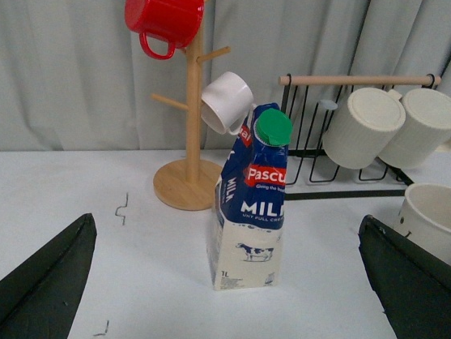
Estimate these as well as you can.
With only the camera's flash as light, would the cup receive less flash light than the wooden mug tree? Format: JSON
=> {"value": "no"}
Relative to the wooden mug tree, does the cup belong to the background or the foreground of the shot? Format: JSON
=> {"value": "the foreground"}
